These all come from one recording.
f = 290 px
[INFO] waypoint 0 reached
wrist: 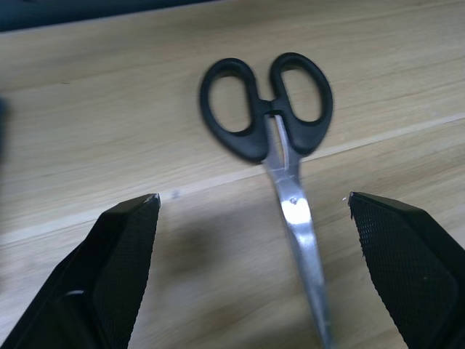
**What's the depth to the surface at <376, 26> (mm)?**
About 172 mm

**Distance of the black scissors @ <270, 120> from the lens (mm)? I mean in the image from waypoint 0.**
About 146 mm

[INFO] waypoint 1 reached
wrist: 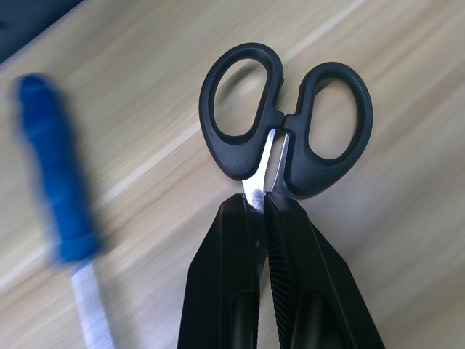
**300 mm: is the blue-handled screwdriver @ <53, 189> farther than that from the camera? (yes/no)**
No

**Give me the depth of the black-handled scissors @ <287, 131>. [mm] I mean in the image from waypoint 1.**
About 108 mm

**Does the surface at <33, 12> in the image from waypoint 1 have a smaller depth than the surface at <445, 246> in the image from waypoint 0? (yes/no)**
No

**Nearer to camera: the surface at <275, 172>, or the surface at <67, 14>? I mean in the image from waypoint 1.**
The surface at <275, 172>

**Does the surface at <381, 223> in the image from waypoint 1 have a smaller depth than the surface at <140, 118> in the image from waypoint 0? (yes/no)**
Yes

